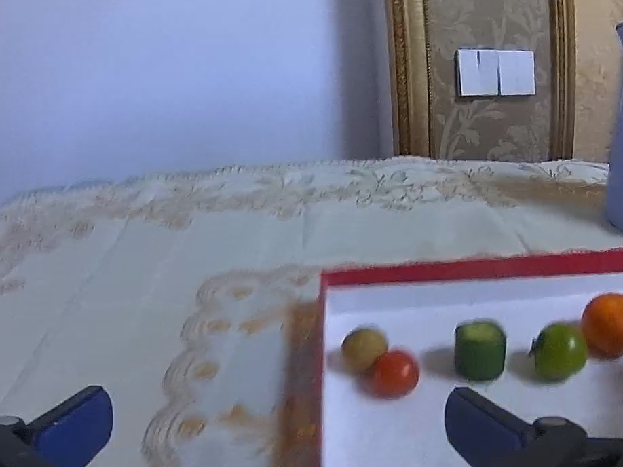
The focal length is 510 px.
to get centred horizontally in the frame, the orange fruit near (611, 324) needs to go left.
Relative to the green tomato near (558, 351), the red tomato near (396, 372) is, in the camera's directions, 9.6 centimeters to the left, 1.0 centimeters down and 1.4 centimeters forward.
